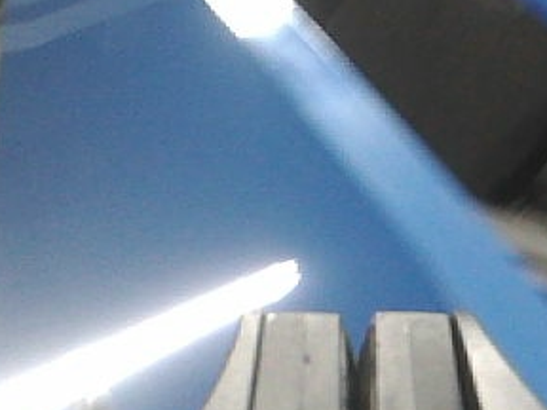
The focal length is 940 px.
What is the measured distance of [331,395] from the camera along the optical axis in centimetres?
9.7

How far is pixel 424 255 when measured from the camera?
19.7 cm

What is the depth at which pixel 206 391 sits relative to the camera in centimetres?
25.4

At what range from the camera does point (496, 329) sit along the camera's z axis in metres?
0.19

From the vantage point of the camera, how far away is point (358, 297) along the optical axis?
21.5 cm

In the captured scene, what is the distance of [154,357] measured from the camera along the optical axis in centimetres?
29.7

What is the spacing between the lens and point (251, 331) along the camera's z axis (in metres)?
0.11

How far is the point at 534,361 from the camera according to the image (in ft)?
0.63

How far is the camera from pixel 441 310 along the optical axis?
18.9 cm
